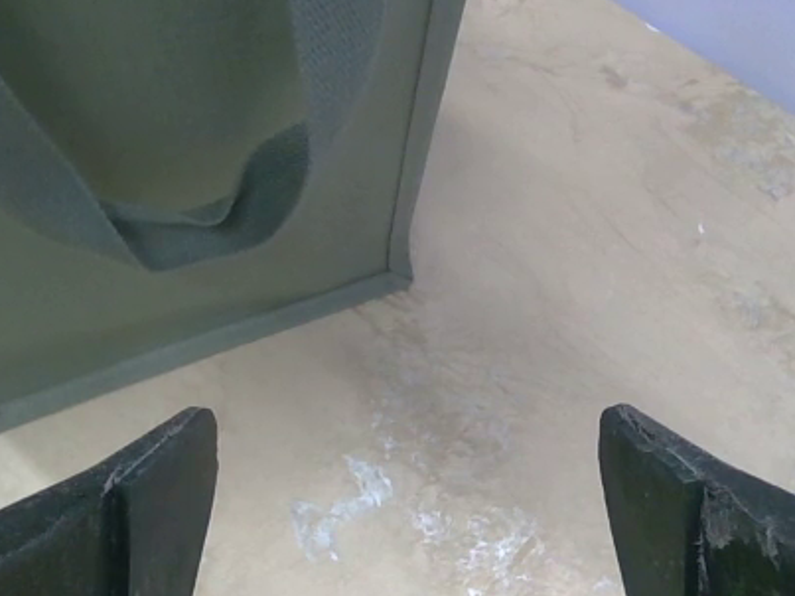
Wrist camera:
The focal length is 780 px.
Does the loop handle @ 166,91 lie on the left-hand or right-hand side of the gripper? Left.
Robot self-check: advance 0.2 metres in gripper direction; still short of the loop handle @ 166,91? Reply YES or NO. NO
